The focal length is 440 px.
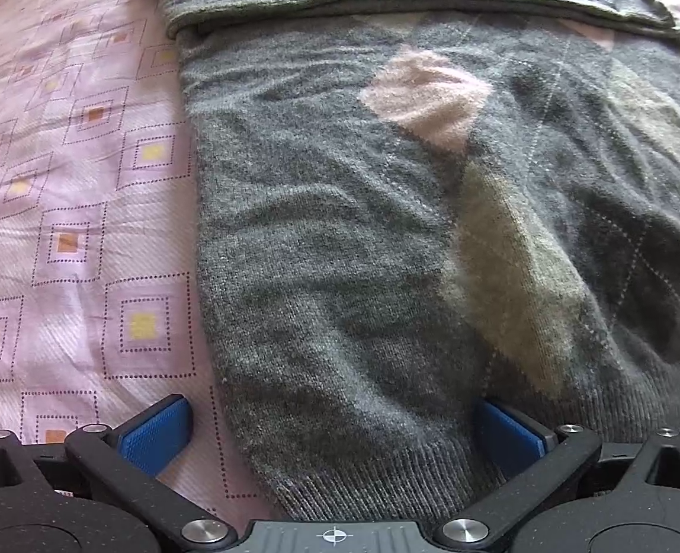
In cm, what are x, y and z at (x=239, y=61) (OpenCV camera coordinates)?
(-5.0, -11.0, 20.2)

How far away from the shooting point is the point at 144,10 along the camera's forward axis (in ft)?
0.837

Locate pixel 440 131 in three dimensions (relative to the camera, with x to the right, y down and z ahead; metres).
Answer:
(0.040, -0.058, 0.169)

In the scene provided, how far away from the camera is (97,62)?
22.5 centimetres

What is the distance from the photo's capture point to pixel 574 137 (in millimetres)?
172

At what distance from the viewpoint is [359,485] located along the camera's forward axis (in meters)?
0.118

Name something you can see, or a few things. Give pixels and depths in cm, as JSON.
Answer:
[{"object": "bedsheet", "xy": [43, 189], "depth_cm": 17.5}, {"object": "grey argyle sweater", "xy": [339, 236], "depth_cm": 14.9}]

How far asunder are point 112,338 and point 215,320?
0.135 feet

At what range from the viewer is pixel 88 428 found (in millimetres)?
89

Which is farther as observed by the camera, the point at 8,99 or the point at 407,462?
the point at 8,99

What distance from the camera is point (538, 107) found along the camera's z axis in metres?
0.178

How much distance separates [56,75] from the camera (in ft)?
0.736

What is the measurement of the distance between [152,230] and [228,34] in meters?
0.132

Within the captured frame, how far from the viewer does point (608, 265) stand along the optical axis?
0.486 feet

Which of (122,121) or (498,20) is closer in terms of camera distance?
(122,121)

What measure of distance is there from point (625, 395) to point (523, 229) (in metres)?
0.068

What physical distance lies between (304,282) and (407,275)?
1.31 inches

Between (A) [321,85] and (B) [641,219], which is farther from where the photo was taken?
(A) [321,85]
